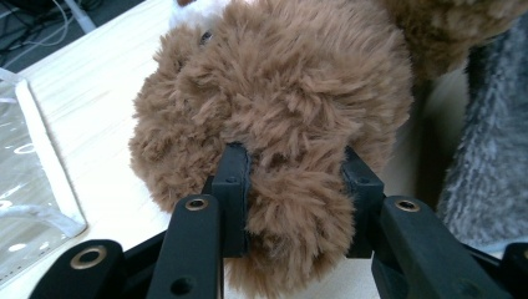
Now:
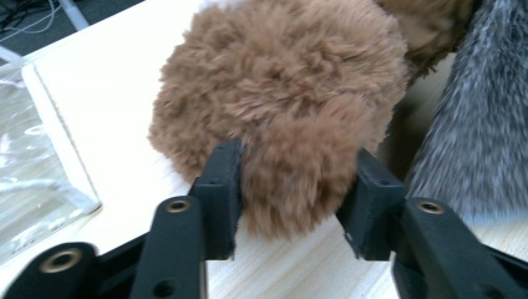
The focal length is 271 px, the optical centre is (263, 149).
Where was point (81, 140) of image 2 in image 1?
[70, 157]
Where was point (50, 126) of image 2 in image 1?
[39, 144]
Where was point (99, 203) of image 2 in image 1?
[85, 225]
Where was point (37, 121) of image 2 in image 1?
[27, 139]
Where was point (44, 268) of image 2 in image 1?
on the gripper
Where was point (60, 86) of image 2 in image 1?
[51, 101]
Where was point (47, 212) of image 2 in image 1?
[34, 236]
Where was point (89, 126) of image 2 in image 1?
[78, 142]
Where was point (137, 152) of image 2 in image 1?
[125, 168]
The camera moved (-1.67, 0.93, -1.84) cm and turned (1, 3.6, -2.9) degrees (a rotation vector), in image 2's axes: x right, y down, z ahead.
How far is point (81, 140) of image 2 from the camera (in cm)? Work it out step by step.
Same point in image 1: (70, 157)
Lens distortion: small
Without the rotation = (70, 157) rotated by (-1, -3.6, 2.9) degrees = (43, 152)
Parallax in x = 43 − 81 = -38 px
Pixels from centre = 43 − 263 = -220 px
Depth = (focal length × move right − pixels from centre × move ahead) ÷ parallax = (271 × (-1.67) − (-220) × (-1.84)) ÷ (-38) = (-452.57 − 404.8) ÷ (-38) = -857.37 ÷ (-38) = 22.6 cm
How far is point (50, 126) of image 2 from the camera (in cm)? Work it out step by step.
Same point in image 1: (39, 144)
Lens distortion: small
Without the rotation = (39, 144) rotated by (-1, -3.6, 2.9) degrees = (9, 136)
Parallax in x = 9 − 50 = -41 px
Pixels from centre = 9 − 263 = -254 px
Depth = (focal length × move right − pixels from centre × move ahead) ÷ parallax = (271 × (-1.67) − (-254) × (-1.84)) ÷ (-41) = (-452.57 − 467.36) ÷ (-41) = -919.93 ÷ (-41) = 22.4 cm
